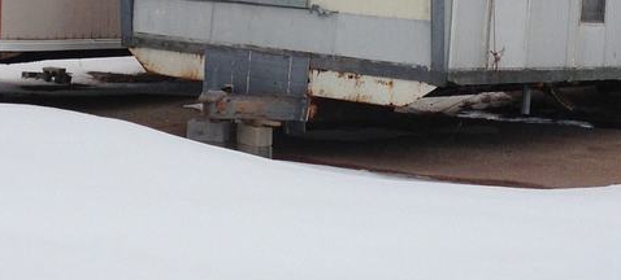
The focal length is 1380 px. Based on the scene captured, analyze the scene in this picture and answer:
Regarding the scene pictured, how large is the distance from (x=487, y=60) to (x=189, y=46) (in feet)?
9.17

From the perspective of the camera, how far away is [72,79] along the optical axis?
723 inches

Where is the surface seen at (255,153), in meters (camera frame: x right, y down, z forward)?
(-0.46, 0.11, 11.38)

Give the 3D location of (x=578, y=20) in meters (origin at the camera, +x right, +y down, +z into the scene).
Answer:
(2.62, -1.17, 13.41)

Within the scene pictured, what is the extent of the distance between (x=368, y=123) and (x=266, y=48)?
308 centimetres

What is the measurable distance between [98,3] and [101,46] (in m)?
0.51

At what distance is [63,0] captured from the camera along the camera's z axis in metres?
14.2

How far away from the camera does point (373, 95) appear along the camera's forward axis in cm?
1171

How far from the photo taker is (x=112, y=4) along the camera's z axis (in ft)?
50.2

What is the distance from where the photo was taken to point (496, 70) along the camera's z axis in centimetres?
1208

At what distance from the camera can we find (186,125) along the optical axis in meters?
13.7

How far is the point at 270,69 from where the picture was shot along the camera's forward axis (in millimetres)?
12106

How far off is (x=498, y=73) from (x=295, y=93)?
180cm

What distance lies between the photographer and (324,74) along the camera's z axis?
1192cm

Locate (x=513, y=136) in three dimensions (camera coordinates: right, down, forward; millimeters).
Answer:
(2149, -35, 14549)

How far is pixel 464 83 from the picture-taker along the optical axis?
38.0 feet
